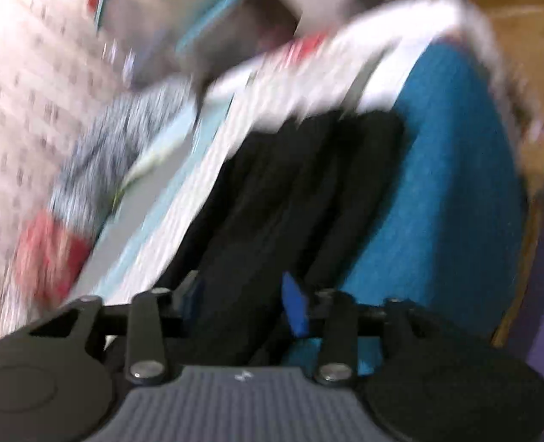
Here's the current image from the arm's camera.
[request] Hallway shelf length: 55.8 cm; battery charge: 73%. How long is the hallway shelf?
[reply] The hallway shelf is 55.8 cm long.
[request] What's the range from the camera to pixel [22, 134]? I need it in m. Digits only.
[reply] 1.014
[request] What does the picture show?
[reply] A blurry close view over a black gripper shows a dark piece of cloth lying on a pale surface with blue fabric beside it, and more cloth-like items behind.
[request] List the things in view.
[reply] Black gripper, dark cloth, blue fabric, pale surface, blurry grey and red items
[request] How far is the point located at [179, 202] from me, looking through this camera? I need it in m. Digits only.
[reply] 0.451
